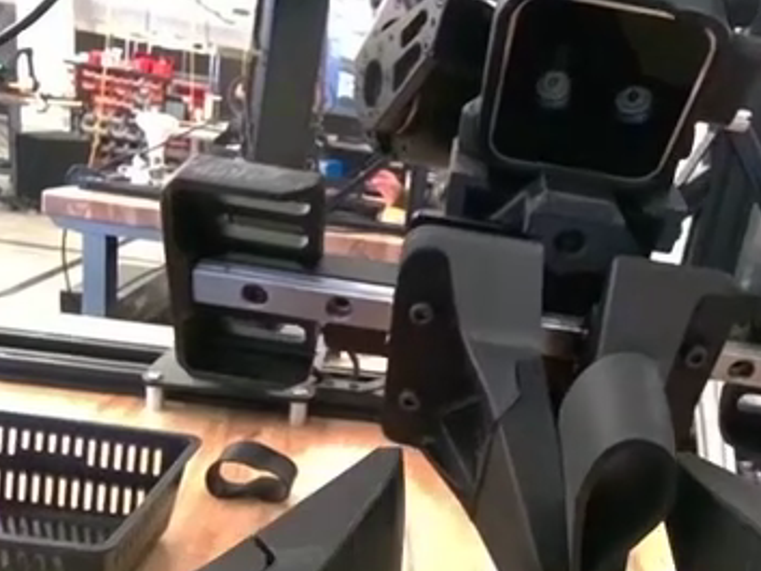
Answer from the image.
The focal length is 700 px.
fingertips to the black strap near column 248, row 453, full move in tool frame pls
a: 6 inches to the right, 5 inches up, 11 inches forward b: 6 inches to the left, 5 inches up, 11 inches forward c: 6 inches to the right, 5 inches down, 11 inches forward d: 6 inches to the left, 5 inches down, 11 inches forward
d: 6 inches to the left, 5 inches down, 11 inches forward

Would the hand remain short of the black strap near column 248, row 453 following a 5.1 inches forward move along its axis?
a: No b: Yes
b: Yes

